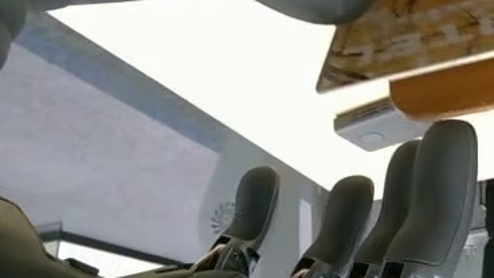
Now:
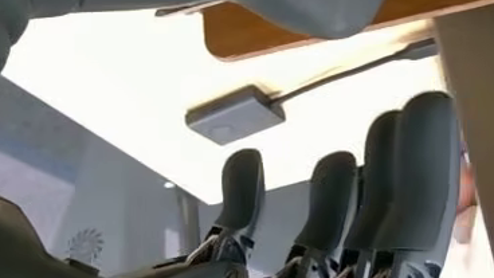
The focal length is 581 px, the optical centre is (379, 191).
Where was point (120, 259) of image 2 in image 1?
hidden
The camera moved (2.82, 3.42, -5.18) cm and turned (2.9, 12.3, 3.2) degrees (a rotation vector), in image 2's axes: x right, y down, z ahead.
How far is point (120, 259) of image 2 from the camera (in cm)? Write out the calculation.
Match in image 1: hidden, so can't triangulate
Estimated depth ≈ 135.2 cm
